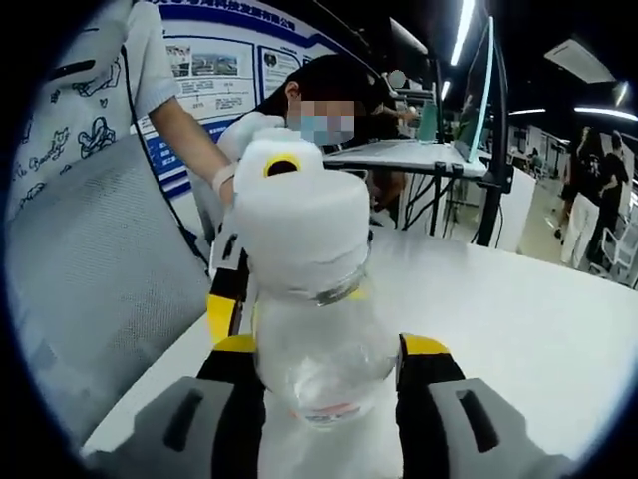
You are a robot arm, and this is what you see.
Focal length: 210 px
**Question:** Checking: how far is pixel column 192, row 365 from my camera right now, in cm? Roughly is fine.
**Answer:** Along the camera's viewing axis, pixel column 192, row 365 is 16 cm out.

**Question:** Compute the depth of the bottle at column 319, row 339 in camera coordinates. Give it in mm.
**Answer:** From where the picture was taken, the bottle at column 319, row 339 is about 64 mm away.

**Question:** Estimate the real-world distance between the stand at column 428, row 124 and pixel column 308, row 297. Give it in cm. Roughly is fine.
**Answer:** The distance from the stand at column 428, row 124 to pixel column 308, row 297 is 123 cm.

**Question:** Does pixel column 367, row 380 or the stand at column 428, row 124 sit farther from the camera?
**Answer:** As for pixel column 367, row 380 and the stand at column 428, row 124, the farther away is the stand at column 428, row 124.

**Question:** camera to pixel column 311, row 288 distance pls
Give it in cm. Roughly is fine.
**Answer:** Pixel column 311, row 288 has a depth from the camera of 6 cm.

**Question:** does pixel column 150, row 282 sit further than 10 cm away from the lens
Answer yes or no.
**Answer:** yes

